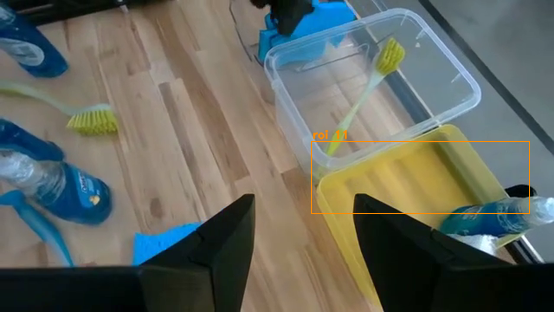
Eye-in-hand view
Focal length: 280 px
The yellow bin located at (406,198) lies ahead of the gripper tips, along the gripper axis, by 0.31m.
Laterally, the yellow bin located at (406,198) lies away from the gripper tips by 0.19m to the right.
